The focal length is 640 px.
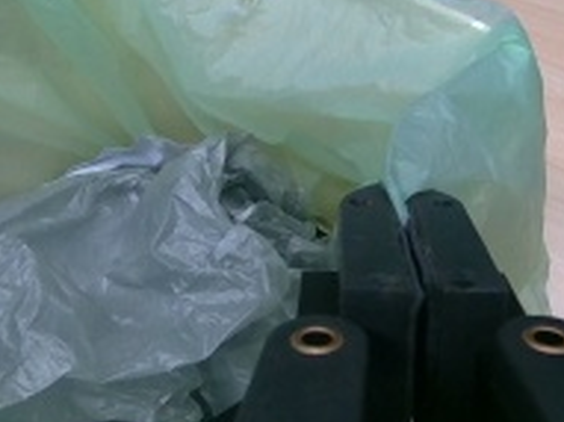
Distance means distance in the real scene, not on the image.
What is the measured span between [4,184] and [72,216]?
0.048 meters

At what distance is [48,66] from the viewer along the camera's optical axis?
0.665 feet

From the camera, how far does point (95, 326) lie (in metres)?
0.154

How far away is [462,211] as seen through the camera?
0.328 feet

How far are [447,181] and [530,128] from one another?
0.027m

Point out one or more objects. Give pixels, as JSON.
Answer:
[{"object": "rim film", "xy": [497, 63]}]

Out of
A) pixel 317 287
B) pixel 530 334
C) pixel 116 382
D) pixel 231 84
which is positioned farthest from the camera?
pixel 231 84

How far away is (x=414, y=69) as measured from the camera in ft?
0.490

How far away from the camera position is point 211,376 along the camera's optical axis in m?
0.139

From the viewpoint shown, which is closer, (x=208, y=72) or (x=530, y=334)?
(x=530, y=334)

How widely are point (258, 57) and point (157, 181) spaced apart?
4.4cm

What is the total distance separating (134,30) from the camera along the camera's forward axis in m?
0.188

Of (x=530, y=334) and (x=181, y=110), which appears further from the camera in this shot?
(x=181, y=110)

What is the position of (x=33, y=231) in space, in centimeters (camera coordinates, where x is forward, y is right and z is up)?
(18.2, -6.7, -0.6)

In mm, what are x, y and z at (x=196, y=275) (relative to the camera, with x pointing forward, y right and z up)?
(157, -20, -16)

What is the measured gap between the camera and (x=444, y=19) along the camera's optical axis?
14.6 cm

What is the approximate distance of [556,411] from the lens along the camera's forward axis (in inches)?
2.28

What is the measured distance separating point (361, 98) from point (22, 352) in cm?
10.0
